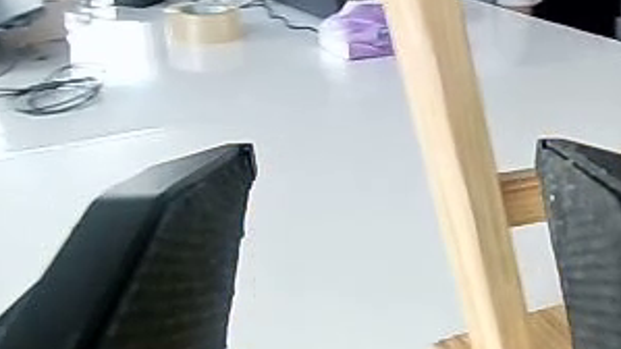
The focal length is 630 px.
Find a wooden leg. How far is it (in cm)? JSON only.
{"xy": [422, 5], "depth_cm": 22.8}
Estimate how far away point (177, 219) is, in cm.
7.1
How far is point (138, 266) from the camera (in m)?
0.063
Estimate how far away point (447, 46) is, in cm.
23.4
